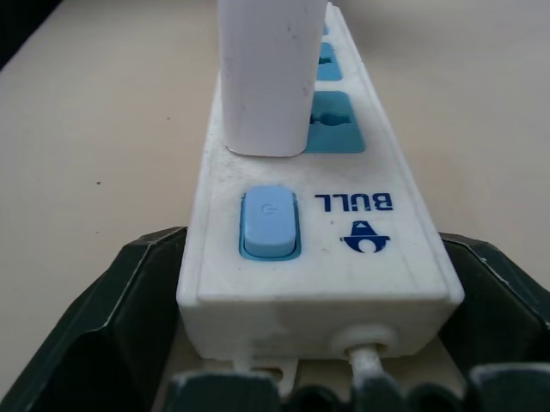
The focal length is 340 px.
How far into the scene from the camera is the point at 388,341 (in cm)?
7.4

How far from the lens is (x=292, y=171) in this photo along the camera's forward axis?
0.088 meters

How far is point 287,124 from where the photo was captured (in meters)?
0.085

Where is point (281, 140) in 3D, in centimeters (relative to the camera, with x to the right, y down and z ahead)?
(0.3, -1.7, 8.8)

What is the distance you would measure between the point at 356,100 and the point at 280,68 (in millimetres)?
43

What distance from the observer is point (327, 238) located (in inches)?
2.92

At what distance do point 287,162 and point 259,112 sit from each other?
1.5cm

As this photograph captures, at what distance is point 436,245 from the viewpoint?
0.235ft

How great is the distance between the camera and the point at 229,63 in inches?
2.96

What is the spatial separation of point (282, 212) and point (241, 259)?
1.4 cm

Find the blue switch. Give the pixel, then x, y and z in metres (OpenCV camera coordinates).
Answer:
(271,223), at (0.000, 0.004, 0.073)

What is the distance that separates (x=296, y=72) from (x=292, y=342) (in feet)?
0.199

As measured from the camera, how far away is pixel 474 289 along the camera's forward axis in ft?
0.224

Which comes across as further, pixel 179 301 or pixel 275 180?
pixel 275 180

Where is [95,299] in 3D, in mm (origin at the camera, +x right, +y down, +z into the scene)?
(-31, 17, 61)

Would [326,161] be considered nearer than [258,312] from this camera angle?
No

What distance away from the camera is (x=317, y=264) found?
0.229 feet
